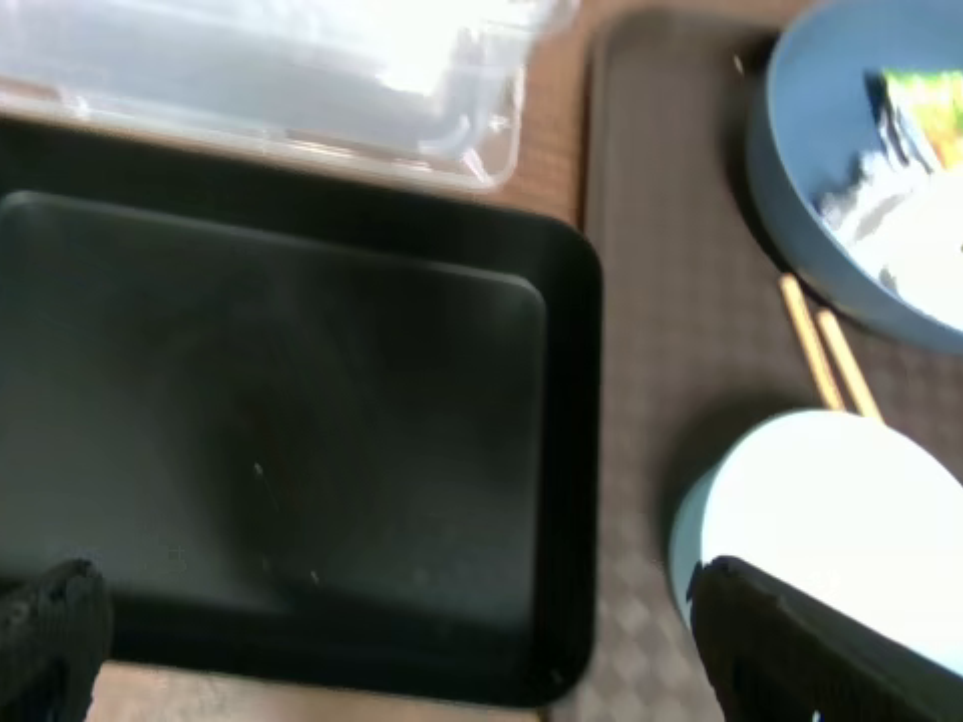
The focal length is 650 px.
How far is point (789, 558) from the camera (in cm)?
27.5
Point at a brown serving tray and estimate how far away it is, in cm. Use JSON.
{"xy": [705, 364], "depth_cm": 30.5}
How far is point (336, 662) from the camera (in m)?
0.241
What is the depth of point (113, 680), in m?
0.233
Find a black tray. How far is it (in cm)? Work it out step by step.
Pixel: (215, 374)
Endpoints: (161, 662), (221, 159)
Span in the image = √((221 − 161)² + (662 − 159)²) = 507 px
Real span ≈ 19.2 cm
Depth = focal length × real span / span in the image = 650 × 19.2 / 507 = 24.6 cm
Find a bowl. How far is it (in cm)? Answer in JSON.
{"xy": [857, 37], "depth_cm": 34.8}
